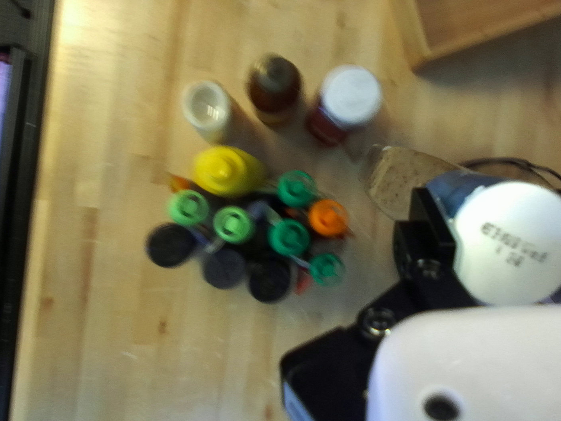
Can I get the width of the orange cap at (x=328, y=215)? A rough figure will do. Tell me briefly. The orange cap at (x=328, y=215) measures 4cm across.
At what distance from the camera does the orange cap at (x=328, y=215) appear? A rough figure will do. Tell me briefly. Relative to the camera, the orange cap at (x=328, y=215) sits at a depth of 37cm.
